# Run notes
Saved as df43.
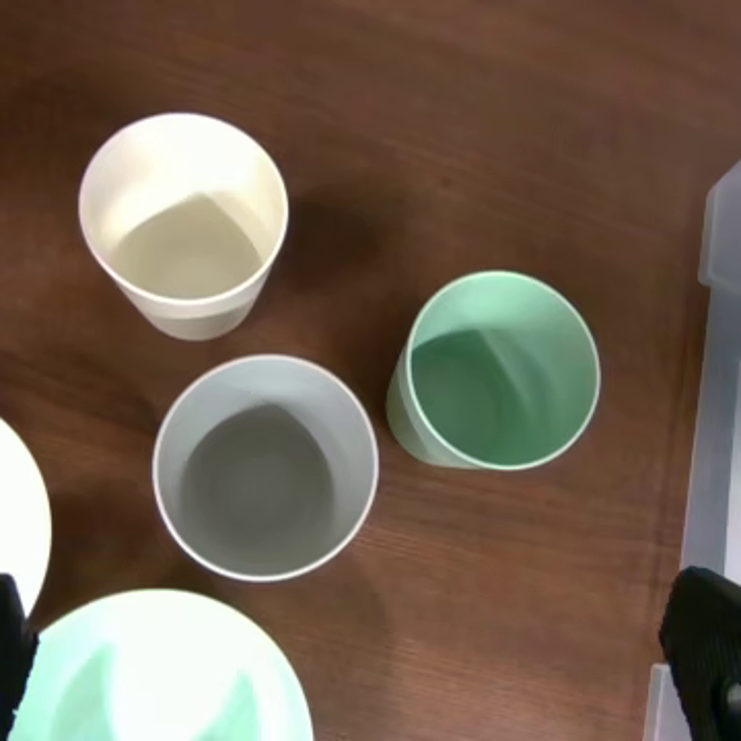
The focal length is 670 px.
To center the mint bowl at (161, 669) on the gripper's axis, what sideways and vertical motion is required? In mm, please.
left by 80 mm, down by 163 mm
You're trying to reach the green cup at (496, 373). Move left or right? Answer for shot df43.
right
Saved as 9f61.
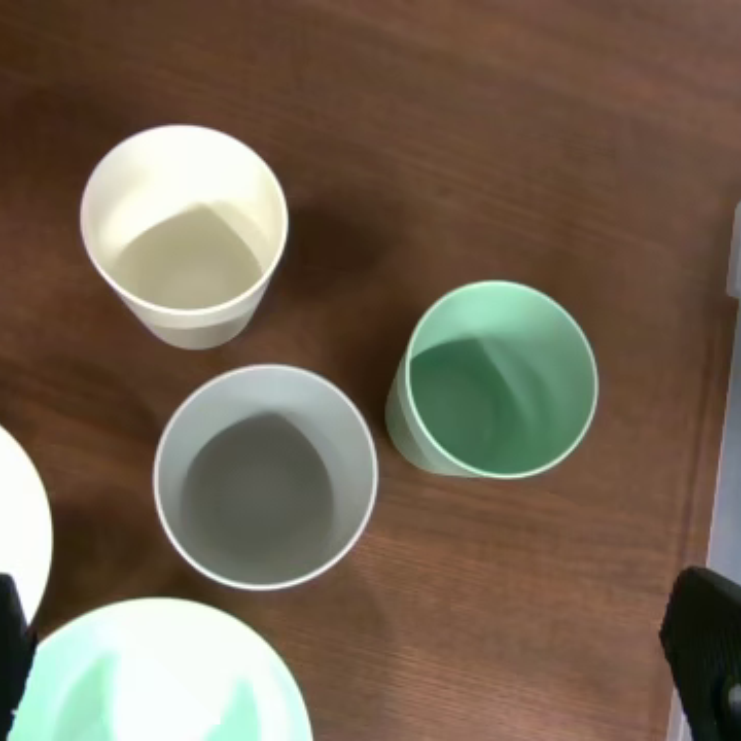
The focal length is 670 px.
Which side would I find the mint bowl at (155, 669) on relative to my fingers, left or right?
left
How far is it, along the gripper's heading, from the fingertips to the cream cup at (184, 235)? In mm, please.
246 mm
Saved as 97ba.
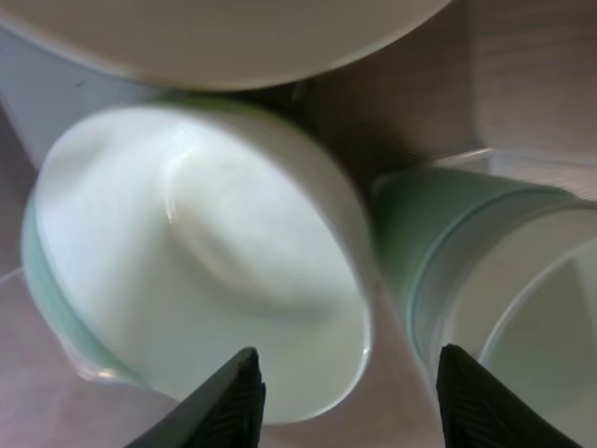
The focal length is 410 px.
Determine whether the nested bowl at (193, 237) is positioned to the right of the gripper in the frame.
no
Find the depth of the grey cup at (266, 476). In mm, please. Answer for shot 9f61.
309 mm
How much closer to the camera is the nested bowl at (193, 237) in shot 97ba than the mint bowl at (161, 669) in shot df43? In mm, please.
100 mm
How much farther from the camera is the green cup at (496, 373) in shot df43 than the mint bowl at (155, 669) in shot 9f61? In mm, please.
45 mm
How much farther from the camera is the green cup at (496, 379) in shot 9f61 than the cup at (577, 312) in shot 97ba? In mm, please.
195 mm
